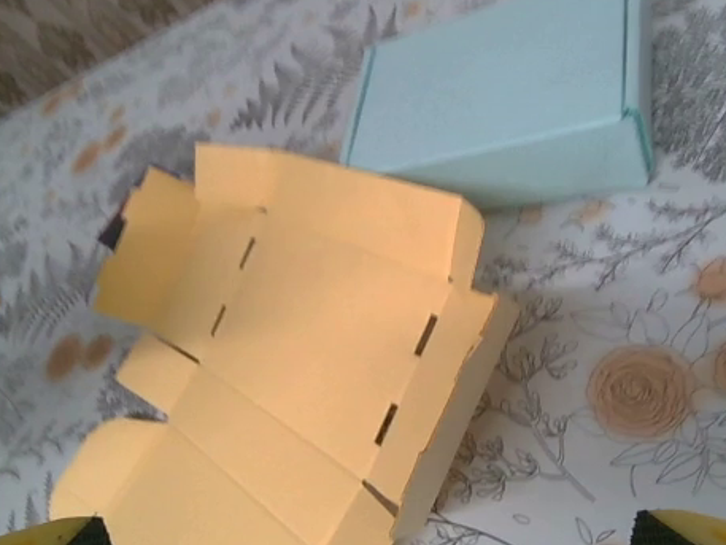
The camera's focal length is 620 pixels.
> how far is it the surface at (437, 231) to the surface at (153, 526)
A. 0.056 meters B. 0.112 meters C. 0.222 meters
C.
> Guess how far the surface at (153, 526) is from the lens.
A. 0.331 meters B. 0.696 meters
A.
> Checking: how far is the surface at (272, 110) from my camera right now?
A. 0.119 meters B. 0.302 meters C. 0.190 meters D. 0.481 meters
D.
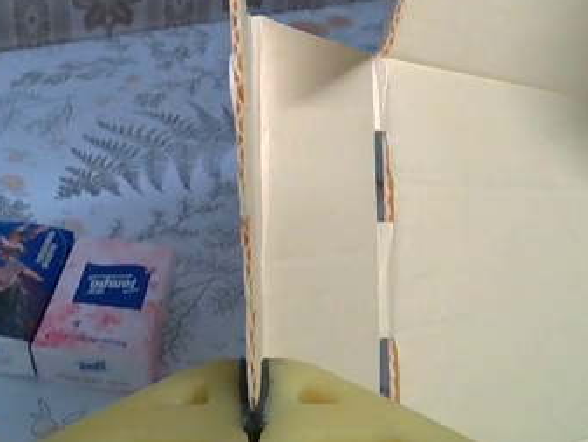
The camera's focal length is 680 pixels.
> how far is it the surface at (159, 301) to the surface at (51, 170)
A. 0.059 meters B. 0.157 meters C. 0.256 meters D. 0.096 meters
B.
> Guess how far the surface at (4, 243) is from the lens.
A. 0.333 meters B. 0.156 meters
A.
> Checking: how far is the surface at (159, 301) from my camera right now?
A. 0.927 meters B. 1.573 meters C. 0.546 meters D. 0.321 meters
D.
